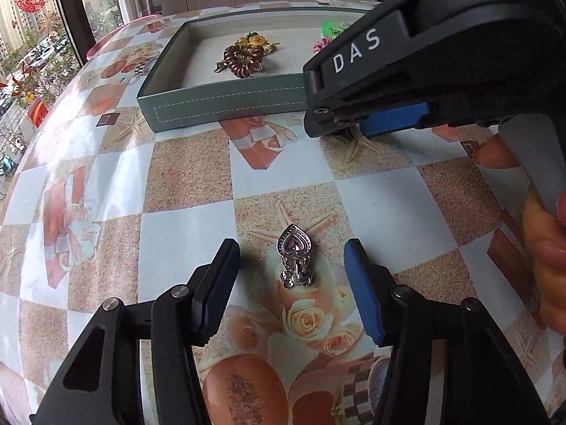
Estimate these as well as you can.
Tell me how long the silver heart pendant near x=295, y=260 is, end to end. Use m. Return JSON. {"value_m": 0.033}
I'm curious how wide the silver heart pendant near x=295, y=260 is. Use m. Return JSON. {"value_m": 0.017}
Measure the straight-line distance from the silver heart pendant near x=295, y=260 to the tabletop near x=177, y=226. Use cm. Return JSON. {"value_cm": 7.3}
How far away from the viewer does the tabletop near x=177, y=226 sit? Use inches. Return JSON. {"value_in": 5.3}
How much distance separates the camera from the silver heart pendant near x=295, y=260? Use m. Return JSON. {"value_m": 0.118}
